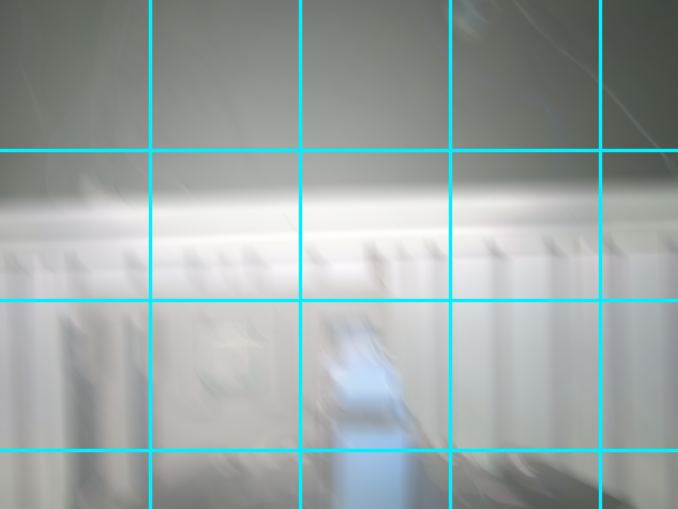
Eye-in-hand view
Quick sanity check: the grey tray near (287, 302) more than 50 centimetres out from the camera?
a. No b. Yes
a. No
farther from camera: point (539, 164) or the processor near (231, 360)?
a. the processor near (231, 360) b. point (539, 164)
b. point (539, 164)
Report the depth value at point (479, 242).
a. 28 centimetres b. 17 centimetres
a. 28 centimetres
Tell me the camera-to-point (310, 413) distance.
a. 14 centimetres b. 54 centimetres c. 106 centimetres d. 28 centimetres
a. 14 centimetres
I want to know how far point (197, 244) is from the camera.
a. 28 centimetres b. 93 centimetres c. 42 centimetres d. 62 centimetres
a. 28 centimetres
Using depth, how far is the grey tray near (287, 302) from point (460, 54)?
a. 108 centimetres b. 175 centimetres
a. 108 centimetres
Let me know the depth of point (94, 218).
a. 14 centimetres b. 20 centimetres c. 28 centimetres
c. 28 centimetres
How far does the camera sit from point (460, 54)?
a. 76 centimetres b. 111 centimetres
b. 111 centimetres
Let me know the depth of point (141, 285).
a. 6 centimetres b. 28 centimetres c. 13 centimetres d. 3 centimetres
b. 28 centimetres
